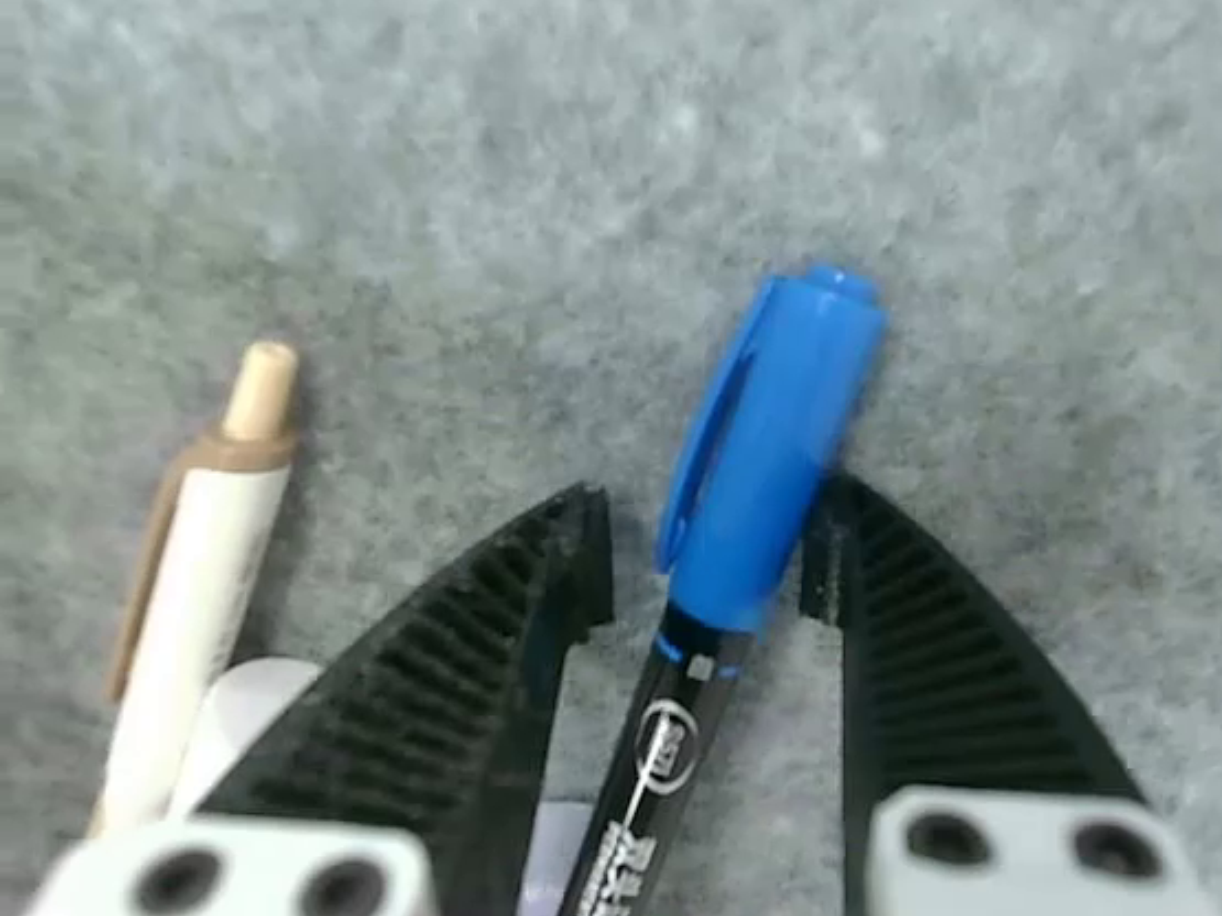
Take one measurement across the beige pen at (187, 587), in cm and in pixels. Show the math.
Actual size: about 1.5 cm
Edge pixels: (137, 571), (244, 605)
Size in the image = sqrt((244 - 137)^2 + (605 - 571)^2) = 112 px
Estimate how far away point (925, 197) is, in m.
0.110
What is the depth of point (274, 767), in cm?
8.6
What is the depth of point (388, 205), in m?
0.113
